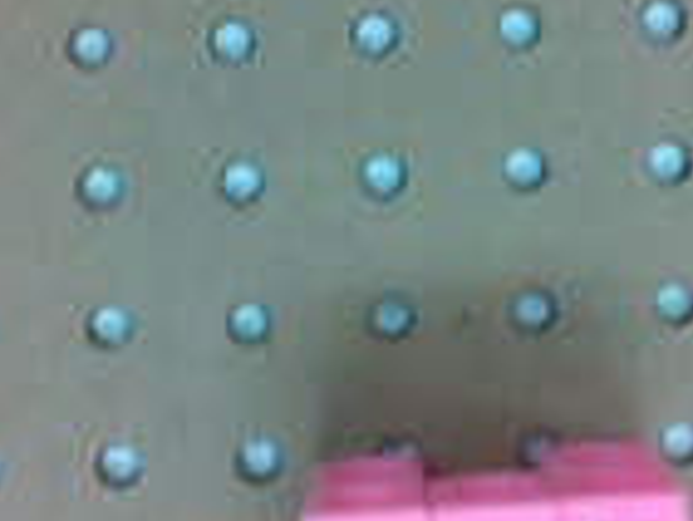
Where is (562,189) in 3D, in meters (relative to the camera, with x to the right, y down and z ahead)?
(0.038, -0.012, 0.261)

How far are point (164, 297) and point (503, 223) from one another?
0.199 ft

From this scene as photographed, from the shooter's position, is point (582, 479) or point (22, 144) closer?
point (582, 479)

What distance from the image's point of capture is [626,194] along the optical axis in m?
0.26

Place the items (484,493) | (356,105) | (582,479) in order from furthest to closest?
(356,105) > (484,493) > (582,479)

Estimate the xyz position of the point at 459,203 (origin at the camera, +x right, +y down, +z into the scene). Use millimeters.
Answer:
(20, -10, 262)

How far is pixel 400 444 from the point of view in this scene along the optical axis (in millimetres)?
266

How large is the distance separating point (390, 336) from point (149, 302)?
43 mm

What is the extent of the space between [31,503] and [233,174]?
0.223 ft

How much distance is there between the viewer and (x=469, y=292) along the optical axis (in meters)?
0.26

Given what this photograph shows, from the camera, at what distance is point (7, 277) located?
0.873ft

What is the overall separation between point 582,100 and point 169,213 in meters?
0.07

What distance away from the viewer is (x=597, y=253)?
261 millimetres

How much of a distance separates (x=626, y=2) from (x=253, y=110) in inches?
2.65

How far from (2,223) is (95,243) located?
1.7 cm

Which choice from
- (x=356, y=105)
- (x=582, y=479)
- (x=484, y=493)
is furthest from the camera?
(x=356, y=105)

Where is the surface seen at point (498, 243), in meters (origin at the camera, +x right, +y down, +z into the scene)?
(0.027, -0.003, 0.262)

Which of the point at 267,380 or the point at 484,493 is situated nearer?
the point at 484,493

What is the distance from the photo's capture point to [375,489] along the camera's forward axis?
0.24 meters

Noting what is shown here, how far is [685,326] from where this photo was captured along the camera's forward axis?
261 millimetres

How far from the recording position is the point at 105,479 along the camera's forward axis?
270mm

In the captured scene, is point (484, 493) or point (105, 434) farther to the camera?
point (105, 434)

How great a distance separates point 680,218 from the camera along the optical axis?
0.853 feet
